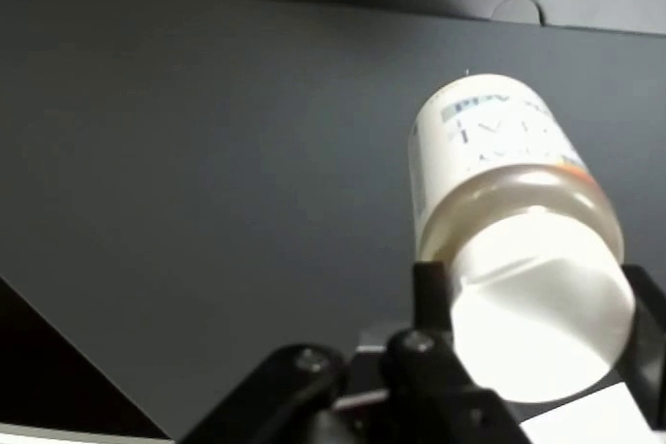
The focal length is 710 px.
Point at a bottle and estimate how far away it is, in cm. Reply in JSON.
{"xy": [514, 214], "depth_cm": 16.2}
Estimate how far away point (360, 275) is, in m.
0.45
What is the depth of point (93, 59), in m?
0.37
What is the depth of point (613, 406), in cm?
52.0
